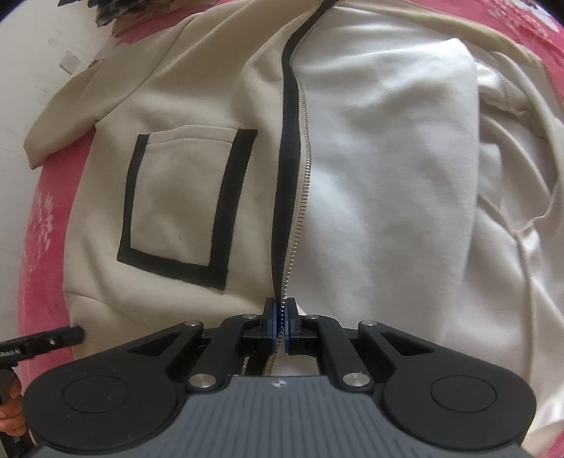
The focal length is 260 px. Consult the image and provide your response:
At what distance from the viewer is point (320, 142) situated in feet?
0.605

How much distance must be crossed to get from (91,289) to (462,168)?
0.324 metres

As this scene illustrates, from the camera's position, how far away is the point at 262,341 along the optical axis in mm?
86

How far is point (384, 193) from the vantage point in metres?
0.165

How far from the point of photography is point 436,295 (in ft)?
0.461

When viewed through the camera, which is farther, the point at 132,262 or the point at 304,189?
the point at 132,262

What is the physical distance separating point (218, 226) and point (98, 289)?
13.9cm

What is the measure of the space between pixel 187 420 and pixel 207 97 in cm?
23.8

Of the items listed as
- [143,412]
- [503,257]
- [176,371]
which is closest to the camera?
[143,412]

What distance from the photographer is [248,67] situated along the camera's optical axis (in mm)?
197

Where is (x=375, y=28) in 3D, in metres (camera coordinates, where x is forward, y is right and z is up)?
(0.197, 0.101, 0.228)

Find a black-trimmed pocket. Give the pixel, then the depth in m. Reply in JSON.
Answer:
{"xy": [176, 204], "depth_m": 0.189}

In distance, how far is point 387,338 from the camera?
3.06 inches

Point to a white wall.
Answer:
(42, 53)

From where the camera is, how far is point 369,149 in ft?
0.568

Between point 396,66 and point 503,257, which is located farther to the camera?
point 396,66

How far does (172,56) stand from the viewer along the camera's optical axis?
0.703 feet

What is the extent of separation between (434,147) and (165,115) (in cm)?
22.6

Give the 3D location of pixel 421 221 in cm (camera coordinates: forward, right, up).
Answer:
(15.0, 9.0, 1.4)
